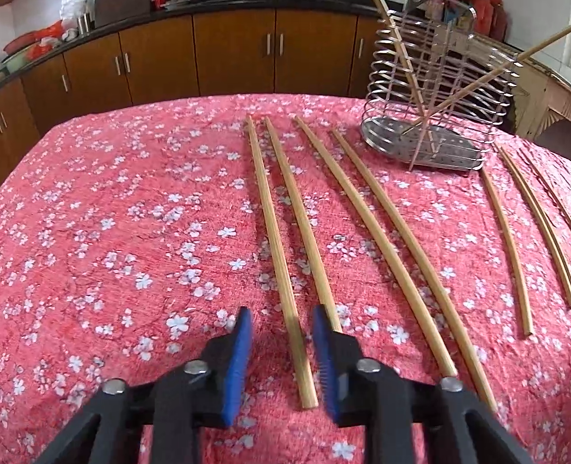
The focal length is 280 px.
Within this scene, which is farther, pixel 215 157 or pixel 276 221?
pixel 215 157

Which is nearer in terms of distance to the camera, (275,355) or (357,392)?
(357,392)

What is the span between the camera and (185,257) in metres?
0.15

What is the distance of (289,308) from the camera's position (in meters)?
0.13

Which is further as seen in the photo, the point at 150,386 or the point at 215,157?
the point at 215,157

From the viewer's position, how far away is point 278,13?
36.10 inches

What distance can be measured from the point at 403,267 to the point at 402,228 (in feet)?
0.11

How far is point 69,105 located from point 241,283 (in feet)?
5.42

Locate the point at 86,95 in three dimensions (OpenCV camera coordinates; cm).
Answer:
(-104.2, -73.4, 104.5)

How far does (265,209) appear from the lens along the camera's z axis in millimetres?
170

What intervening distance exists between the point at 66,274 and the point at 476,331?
0.25 meters

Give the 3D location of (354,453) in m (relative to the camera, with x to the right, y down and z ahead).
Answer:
(0.029, 0.090, 0.084)

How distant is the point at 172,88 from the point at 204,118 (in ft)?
3.73

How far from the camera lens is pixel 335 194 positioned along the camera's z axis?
0.19 meters

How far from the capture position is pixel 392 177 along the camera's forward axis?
0.21 m

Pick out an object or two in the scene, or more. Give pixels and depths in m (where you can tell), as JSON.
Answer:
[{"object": "wire metal utensil holder", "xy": [438, 98]}, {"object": "pink floral tablecloth", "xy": [104, 231], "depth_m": 0.159}]

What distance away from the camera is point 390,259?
0.15m

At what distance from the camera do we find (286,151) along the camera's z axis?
22.5cm
